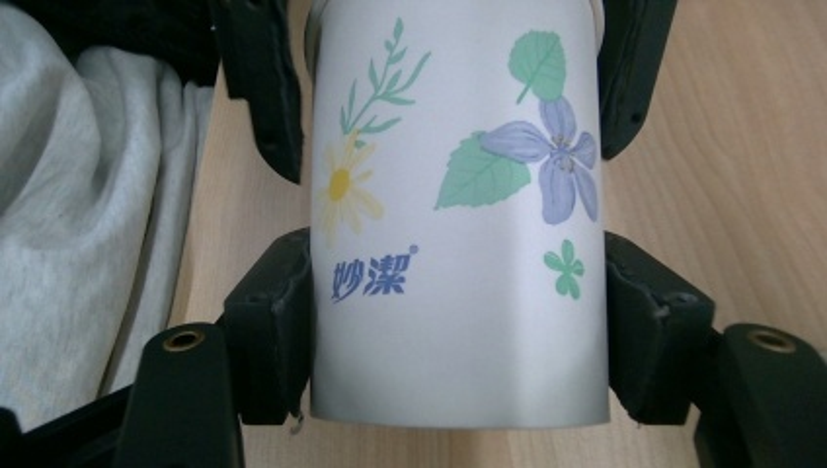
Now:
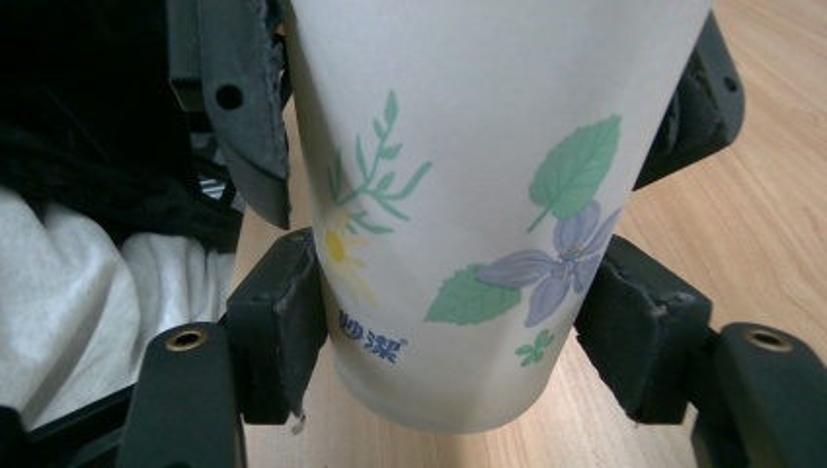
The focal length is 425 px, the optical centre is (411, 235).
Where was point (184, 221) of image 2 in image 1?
[152, 36]
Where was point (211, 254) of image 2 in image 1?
[188, 85]
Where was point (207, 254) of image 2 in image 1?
[184, 84]
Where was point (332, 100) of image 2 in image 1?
moved
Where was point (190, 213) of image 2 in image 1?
[159, 27]
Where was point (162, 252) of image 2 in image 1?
[126, 70]
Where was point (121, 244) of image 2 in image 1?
[76, 57]
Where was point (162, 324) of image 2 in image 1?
[128, 154]
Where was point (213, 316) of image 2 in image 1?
[189, 151]
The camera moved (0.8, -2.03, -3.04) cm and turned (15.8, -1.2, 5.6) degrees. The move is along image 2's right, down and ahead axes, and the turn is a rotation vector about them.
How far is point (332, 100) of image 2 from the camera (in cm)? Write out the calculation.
Match in image 1: it moved, so can't triangulate
Estimated depth ≈ 5.6 cm
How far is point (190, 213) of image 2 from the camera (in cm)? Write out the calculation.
Match in image 1: (159, 27)
Lens distortion: small
With the camera's turn undone = (159, 27) rotated by (-15.8, 1.2, -5.6) degrees = (178, 181)
Parallax in y = 181 − 213 = -32 px
Pixels from centre = 181 − 235 = -54 px
Depth = (focal length × move down − pixels from centre × move ahead) / parallax = (425 × (-2.03) − (-54) × (-3.04)) / (-32) = (-862.75 − 164.16) / (-32) = -1026.91 / (-32) = 32.1 cm
